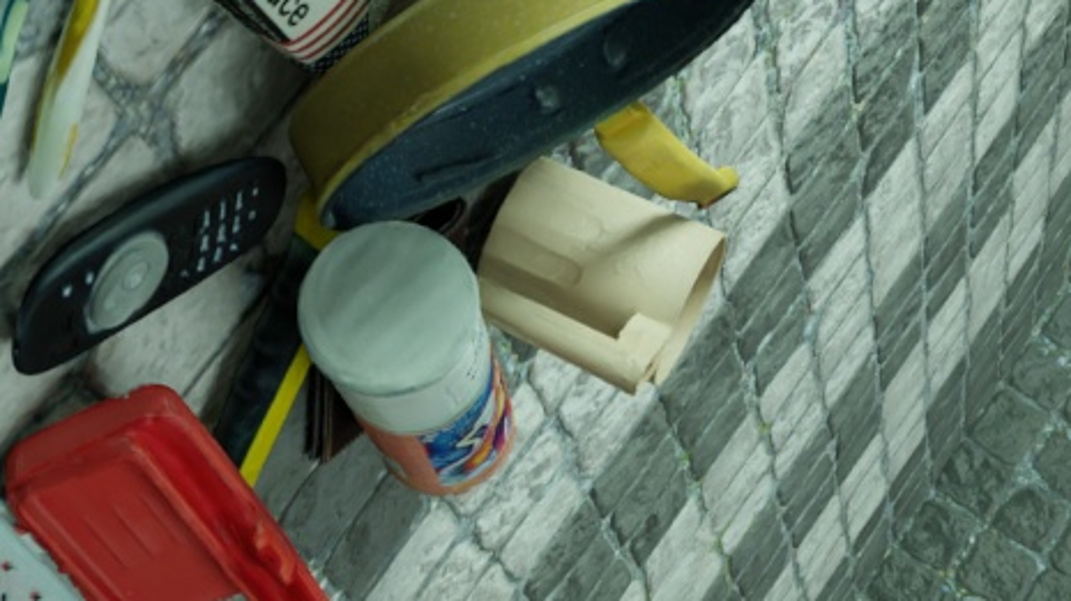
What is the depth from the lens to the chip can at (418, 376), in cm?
91.7
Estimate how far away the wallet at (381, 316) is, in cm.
100.9
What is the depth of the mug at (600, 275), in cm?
104.6
